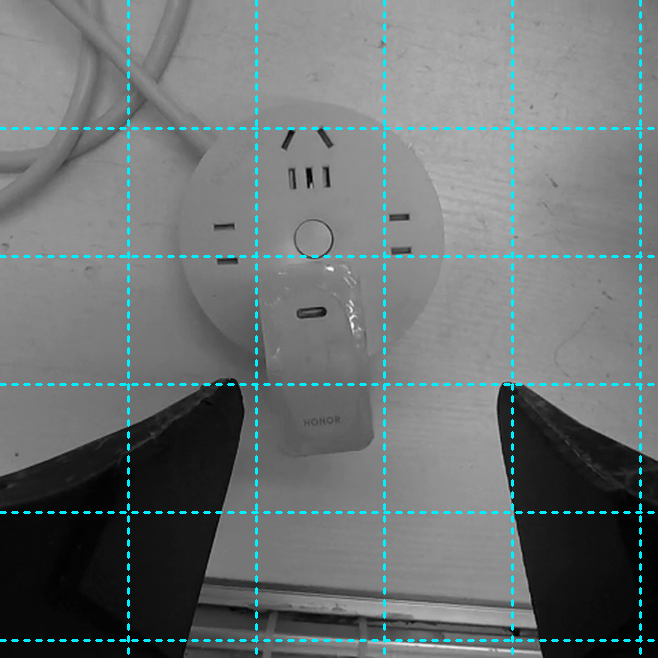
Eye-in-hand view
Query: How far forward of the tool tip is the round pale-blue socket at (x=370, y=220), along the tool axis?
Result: around 8.2 cm
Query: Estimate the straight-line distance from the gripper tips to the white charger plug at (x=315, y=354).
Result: around 1.9 cm
